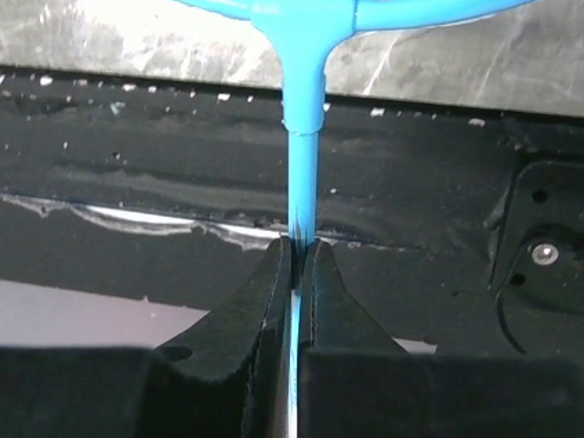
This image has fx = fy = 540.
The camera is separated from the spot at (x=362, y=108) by 208 mm.
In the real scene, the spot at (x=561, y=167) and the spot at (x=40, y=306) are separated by 274 mm, point to point.
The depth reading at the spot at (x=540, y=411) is 31 mm.
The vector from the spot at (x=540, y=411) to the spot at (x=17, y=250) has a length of 301 mm.
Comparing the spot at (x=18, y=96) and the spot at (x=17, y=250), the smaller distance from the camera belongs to the spot at (x=18, y=96).
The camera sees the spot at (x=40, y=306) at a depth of 310 mm.
